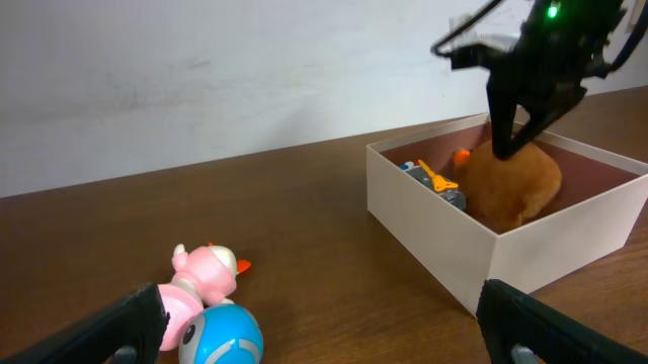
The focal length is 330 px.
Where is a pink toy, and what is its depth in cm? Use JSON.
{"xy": [204, 282], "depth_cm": 29.8}
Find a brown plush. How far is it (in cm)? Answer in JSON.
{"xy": [509, 187], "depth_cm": 34.0}
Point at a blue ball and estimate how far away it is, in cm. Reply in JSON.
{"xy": [221, 338], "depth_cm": 22.1}
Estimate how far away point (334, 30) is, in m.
0.560
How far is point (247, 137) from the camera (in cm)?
61.1
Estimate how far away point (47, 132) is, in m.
0.530
